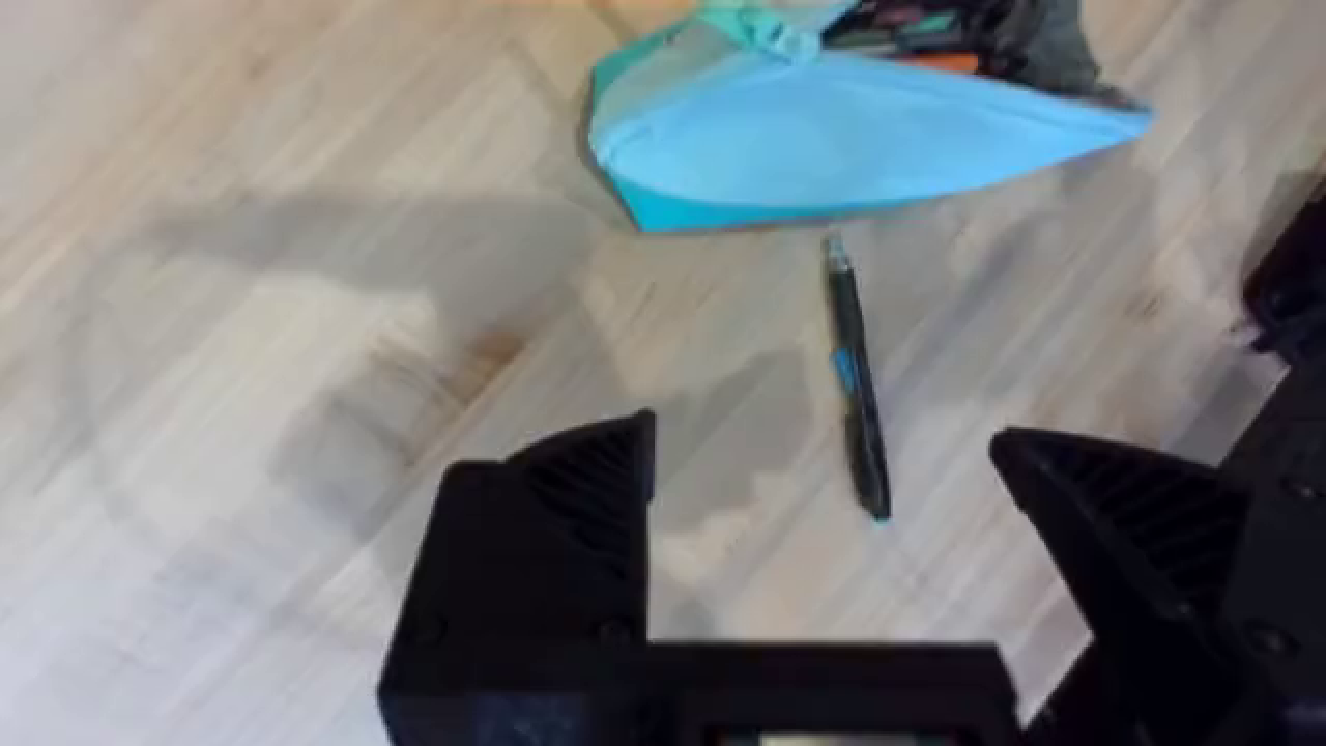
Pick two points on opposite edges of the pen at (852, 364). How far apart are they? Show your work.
True size: about 14.1 cm
Endpoints: (833, 237), (876, 520)
Size in the image = sqrt((876 - 833)^2 + (520 - 237)^2) = 286 px
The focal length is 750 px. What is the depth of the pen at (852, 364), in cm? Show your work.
Distance from the camera = focal length * true size / size in the image = 750 * 14.1 / 286 = 37.0 cm
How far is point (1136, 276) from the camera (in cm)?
42.9
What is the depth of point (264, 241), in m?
0.289
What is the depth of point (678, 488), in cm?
35.0
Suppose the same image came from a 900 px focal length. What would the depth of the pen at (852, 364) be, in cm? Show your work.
Distance from the camera = focal length * true size / size in the image = 900 * 14.1 / 286 = 44.4 cm
